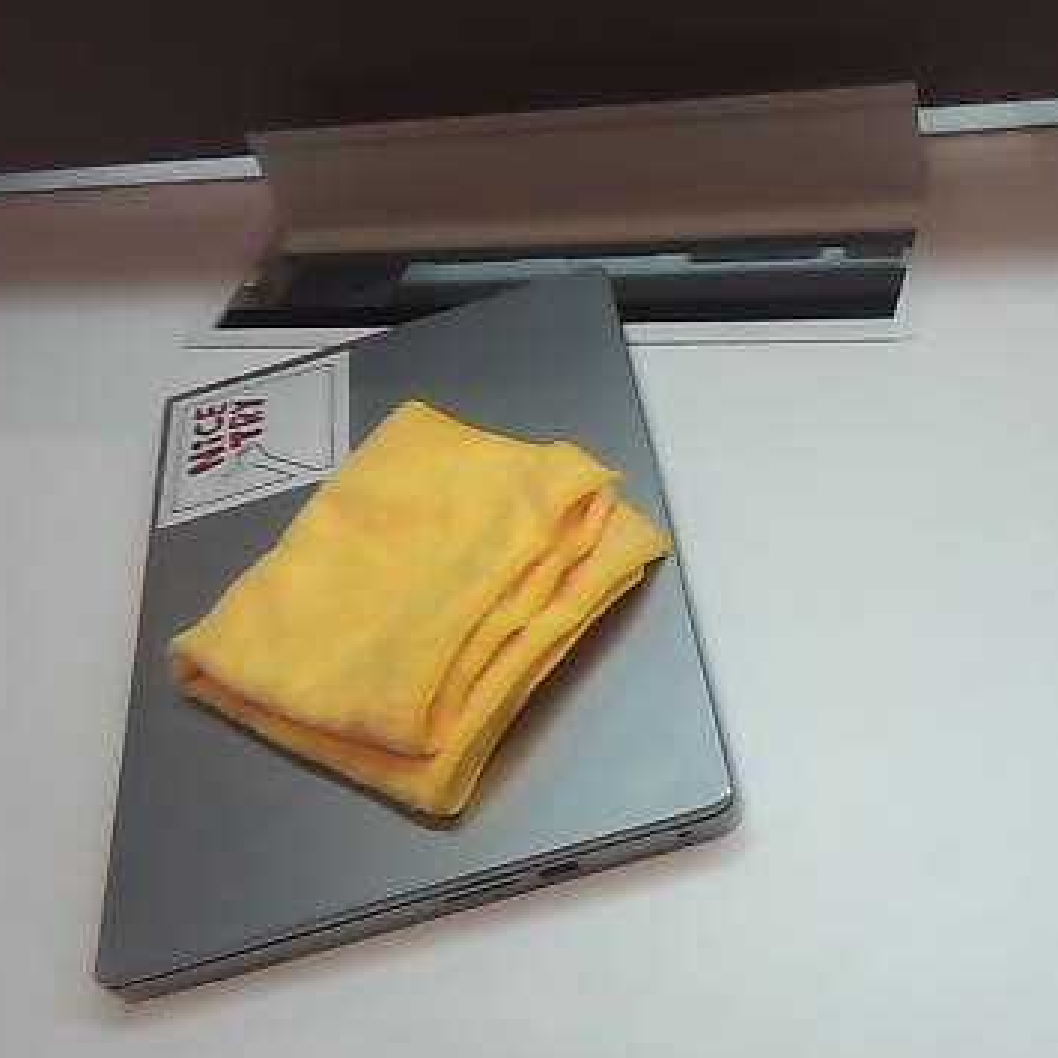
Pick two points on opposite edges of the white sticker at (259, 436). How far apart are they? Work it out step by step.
True size ≈ 9.0 cm
Edges: (164, 464), (347, 411)
Size in the image = √((347 − 164)² + (464 − 411)²) = 191 px
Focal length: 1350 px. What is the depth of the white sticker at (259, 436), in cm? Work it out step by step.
Depth = focal length × true size ÷ size in the image = 1350 × 9.0 ÷ 191 = 63.6 cm
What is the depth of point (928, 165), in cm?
67.9
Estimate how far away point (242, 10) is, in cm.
69.9
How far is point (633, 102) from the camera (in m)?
0.68
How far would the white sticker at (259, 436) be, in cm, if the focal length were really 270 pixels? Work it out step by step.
Depth = focal length × true size ÷ size in the image = 270 × 9.0 ÷ 191 = 12.7 cm
